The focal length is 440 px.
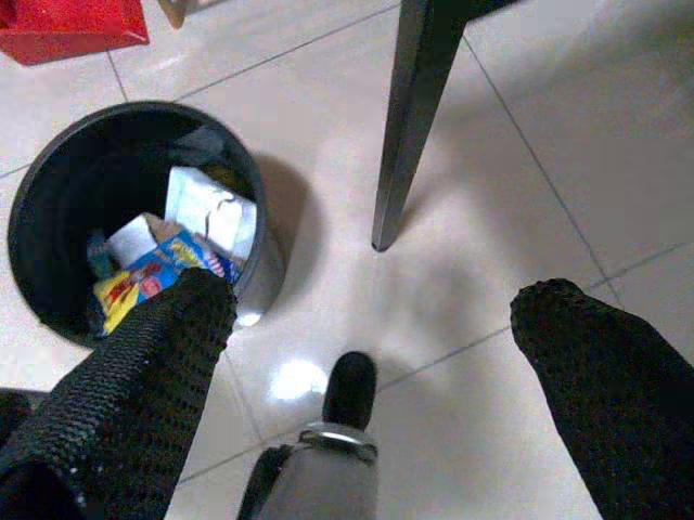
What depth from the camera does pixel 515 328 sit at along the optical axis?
0.334 feet

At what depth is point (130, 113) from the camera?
47.2cm

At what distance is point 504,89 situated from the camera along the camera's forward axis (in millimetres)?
685

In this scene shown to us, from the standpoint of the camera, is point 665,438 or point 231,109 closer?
point 665,438

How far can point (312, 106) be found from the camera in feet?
2.300

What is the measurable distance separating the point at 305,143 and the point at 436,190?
216 mm

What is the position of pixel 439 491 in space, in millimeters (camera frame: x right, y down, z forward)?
(129, 317, 592)

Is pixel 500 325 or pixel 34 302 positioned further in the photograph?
pixel 500 325

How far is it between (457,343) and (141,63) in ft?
2.235

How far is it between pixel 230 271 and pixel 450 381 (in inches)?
13.30

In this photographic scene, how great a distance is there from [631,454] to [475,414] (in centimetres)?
58.7

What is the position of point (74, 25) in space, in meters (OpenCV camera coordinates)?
(-0.465, -0.400, 0.761)

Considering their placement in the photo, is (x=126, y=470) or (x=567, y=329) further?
(x=567, y=329)

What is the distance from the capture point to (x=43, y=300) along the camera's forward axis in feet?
1.445

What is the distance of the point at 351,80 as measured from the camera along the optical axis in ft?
2.323

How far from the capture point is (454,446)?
0.600 meters

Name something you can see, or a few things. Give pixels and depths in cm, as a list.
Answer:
- bin (43, 172): 46.1 cm
- black table leg (408, 118): 30.9 cm

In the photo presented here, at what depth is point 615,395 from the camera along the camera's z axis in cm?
7.0
